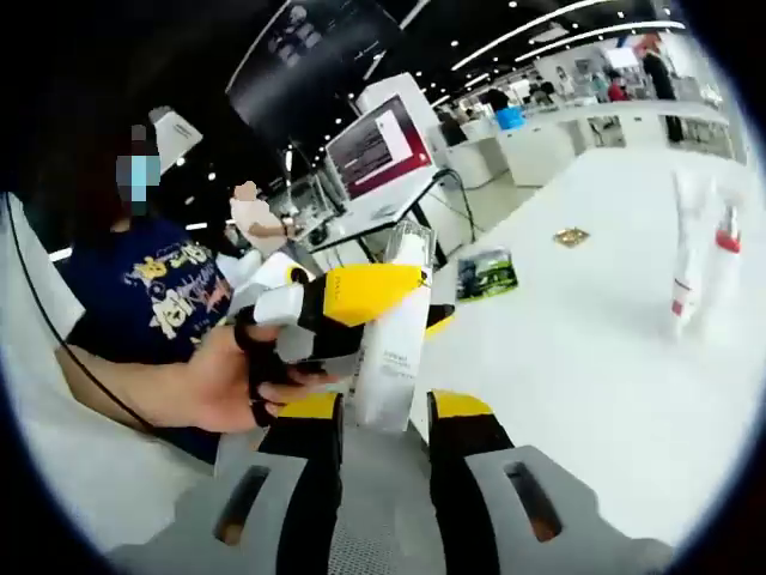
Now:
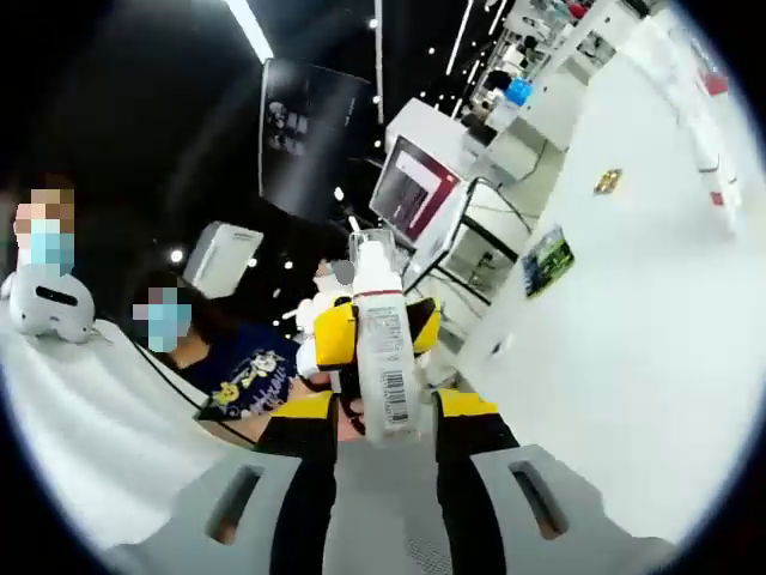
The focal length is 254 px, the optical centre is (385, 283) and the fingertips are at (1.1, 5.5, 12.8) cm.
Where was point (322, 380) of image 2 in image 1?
[271, 333]
